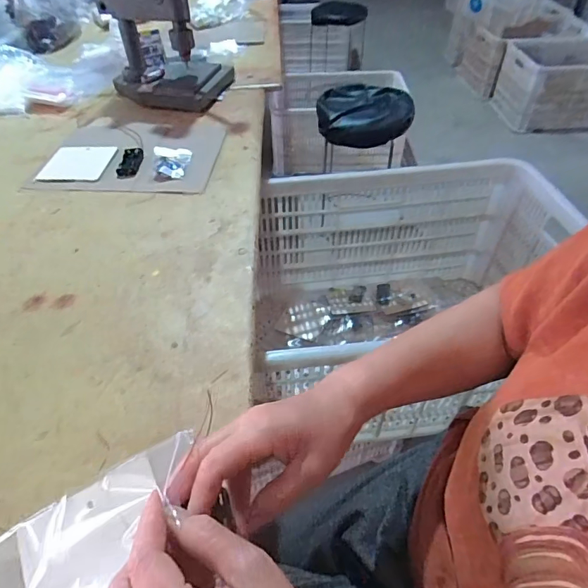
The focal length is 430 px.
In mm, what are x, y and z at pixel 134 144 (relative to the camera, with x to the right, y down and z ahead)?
(-265, -249, 703)

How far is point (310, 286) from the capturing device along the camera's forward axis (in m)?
1.02

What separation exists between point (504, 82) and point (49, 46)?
2.32 meters

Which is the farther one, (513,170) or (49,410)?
(513,170)

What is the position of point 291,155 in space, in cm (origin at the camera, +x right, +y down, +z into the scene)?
(-1.4, -63.2, 195.2)

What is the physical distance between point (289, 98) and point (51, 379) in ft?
6.82

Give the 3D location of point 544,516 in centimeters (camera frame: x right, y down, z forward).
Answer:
(15.2, 13.5, 26.3)

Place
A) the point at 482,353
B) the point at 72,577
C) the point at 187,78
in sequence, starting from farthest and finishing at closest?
the point at 187,78
the point at 482,353
the point at 72,577

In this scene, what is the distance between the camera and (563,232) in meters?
0.78

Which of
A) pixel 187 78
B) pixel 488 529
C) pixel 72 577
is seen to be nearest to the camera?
pixel 72 577

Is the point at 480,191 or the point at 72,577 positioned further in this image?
the point at 480,191

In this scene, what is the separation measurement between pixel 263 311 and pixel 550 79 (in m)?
2.18

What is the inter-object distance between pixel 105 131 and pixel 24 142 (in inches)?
5.59

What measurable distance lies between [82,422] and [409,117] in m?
1.40

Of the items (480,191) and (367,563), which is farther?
(480,191)

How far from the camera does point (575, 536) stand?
0.24 meters

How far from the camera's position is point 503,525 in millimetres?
292

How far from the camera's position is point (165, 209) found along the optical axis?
59.2 centimetres

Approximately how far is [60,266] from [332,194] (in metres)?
0.52

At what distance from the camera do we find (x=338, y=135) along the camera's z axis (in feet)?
4.66

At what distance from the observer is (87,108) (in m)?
0.83

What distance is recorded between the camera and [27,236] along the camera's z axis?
1.828 feet

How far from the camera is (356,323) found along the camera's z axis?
0.93 m
